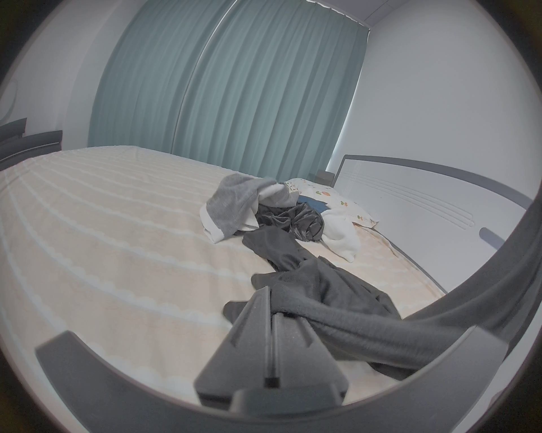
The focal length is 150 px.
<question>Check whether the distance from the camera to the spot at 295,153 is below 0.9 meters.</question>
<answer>No.</answer>
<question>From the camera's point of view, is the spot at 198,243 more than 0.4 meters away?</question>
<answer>No.</answer>
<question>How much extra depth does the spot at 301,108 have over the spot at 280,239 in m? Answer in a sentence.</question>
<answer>It's 1.04 meters deeper.</answer>
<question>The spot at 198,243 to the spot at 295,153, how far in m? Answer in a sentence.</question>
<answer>My estimate is 1.52 meters.</answer>
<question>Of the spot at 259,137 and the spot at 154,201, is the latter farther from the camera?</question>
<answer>No.</answer>
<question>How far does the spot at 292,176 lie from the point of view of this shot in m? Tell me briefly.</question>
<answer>1.64 meters, roughly.</answer>
